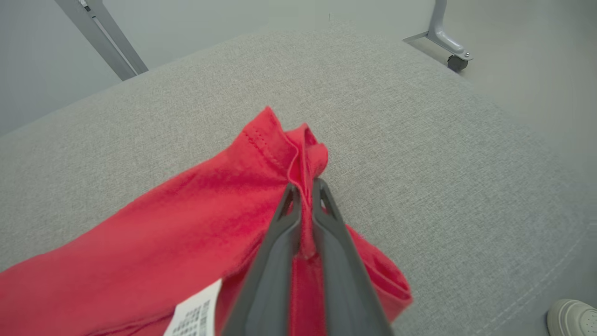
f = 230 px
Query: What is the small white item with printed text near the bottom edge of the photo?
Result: A fabric tag or label.
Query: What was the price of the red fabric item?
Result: Cannot be determined from the photo.
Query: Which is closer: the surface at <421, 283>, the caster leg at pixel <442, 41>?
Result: For the surface at <421, 283> versus the caster leg at pixel <442, 41>, closer to the camera is the surface at <421, 283>.
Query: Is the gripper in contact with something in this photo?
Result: Yes, the gripper is in contact with an item.
